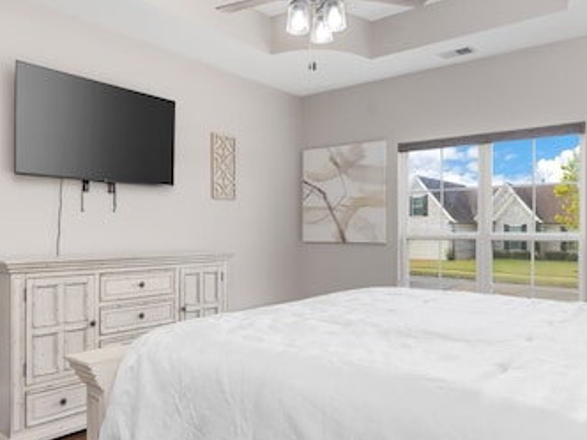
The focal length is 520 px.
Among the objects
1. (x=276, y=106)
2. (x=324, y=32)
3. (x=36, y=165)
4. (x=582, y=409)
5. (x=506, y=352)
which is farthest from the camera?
(x=276, y=106)

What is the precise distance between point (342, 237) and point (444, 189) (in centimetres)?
104

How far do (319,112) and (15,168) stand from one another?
2918 millimetres

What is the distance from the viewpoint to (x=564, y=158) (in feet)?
12.8

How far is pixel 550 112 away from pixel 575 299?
4.59 ft

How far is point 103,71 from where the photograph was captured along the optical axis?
3.62 meters

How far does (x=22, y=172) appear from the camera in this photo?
3114mm

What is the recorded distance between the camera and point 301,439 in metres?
1.25

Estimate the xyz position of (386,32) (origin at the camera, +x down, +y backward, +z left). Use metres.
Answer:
(-1.48, -4.14, -0.73)

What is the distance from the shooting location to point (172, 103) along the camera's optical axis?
3.97 metres

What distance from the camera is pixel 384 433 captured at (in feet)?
3.70

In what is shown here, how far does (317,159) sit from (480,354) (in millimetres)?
3818

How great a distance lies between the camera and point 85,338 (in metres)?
3.00

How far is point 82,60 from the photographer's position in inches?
138

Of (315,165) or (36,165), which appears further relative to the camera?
(315,165)

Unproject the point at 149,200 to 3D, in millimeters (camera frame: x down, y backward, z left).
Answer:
(-142, -3931, 1083)

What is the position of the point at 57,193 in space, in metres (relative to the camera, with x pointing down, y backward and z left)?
(-0.17, -3.38, 1.52)

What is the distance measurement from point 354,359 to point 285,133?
3.96 meters

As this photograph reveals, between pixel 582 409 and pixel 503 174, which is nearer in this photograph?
pixel 582 409

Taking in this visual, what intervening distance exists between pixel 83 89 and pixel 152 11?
0.67 meters

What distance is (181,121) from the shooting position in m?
4.17

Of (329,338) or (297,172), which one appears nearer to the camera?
(329,338)

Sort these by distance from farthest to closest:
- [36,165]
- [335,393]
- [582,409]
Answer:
1. [36,165]
2. [335,393]
3. [582,409]
